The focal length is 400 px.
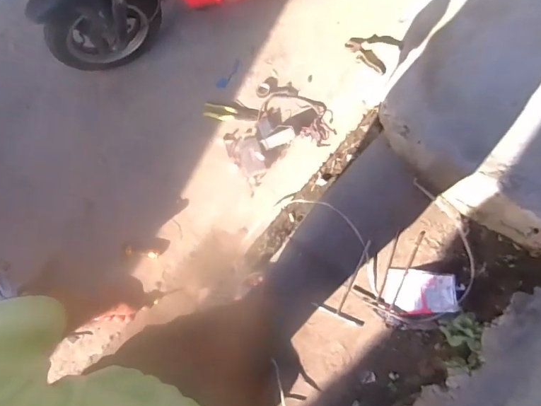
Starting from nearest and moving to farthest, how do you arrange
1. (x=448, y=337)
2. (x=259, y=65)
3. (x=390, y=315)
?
1. (x=448, y=337)
2. (x=390, y=315)
3. (x=259, y=65)

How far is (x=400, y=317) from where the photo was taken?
4.580 feet

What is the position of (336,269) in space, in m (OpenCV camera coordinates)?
(0.225, 0.235, 1.416)

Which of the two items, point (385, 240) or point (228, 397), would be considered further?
point (385, 240)

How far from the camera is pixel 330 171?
4.987 ft

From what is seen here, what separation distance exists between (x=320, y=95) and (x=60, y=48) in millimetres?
920

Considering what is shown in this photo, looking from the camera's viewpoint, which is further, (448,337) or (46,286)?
(46,286)

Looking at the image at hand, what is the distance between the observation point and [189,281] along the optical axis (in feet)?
4.636

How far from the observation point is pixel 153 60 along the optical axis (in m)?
1.523

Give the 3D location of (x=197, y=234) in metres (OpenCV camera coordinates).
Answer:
(-0.267, 0.115, 1.429)

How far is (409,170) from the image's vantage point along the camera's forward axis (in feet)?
4.895

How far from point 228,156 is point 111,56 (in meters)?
0.536

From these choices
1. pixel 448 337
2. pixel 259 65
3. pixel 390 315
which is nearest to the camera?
pixel 448 337

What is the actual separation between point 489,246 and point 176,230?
3.549ft

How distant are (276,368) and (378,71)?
1.101m

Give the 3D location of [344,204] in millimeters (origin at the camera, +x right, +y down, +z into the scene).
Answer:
(271, 9, 1528)

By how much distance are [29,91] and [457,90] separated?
158.3 centimetres

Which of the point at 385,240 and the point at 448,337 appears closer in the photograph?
the point at 448,337

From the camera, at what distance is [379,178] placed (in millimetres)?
1518

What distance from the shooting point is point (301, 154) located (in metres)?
1.465

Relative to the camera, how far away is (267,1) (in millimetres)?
1534

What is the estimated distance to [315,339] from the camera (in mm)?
1372

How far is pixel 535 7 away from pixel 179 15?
1203 mm
